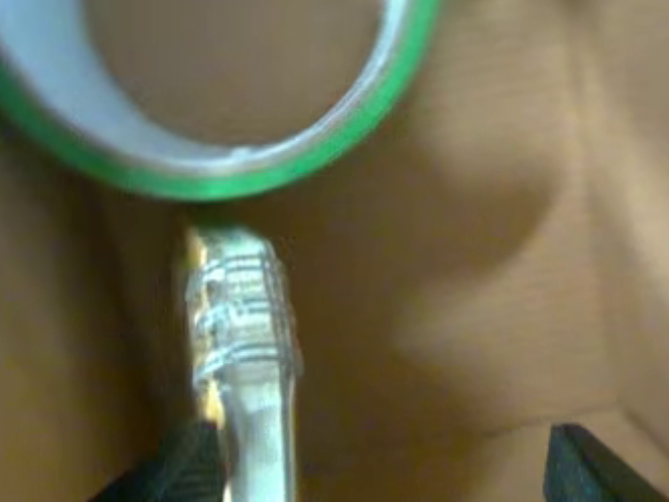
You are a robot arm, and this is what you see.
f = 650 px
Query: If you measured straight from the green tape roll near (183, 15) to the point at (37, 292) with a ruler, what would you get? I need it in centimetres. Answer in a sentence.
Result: It comes to 7.8cm.
